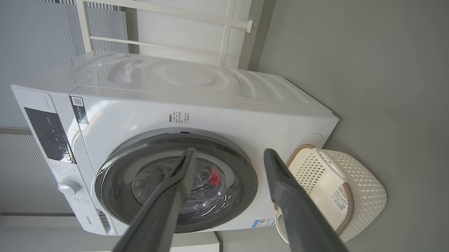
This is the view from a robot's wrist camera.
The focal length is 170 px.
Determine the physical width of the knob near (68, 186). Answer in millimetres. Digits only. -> 52
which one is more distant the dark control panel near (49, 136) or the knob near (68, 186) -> knob
